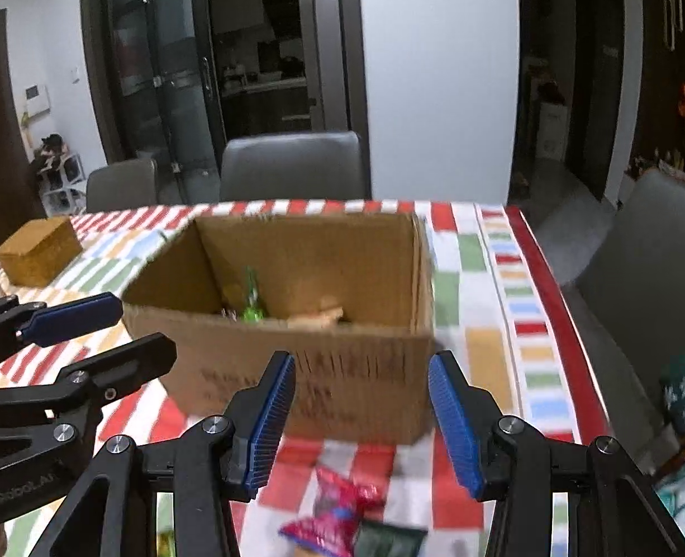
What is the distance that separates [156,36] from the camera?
1250mm

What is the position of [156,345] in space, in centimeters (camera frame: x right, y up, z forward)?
(-7.5, -2.7, 12.3)

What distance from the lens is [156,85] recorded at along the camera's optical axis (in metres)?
1.411

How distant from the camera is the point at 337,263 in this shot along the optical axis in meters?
0.337

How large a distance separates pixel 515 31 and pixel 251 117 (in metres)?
2.955

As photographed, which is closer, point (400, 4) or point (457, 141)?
point (400, 4)

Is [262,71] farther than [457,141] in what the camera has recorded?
Yes

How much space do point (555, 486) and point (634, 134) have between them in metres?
2.552

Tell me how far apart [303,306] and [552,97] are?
3521mm

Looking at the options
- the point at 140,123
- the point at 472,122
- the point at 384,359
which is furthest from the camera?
the point at 140,123

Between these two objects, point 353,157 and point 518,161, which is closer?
point 353,157

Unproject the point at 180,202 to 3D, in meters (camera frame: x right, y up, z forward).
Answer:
(-0.967, 0.438, 1.852)

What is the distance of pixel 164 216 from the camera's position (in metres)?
0.722

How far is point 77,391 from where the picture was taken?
0.085m

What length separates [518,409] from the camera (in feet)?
0.928

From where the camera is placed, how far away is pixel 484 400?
8.7cm

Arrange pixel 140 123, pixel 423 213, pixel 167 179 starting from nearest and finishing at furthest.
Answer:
pixel 423 213
pixel 140 123
pixel 167 179

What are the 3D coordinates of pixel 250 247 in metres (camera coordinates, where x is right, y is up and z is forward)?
(-0.094, 0.031, 0.342)

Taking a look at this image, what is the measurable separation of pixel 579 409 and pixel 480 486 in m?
0.298

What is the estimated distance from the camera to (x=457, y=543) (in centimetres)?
19.5

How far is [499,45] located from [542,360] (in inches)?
47.21

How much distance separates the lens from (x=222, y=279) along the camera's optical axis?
14.80 inches

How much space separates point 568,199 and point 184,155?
2.663m
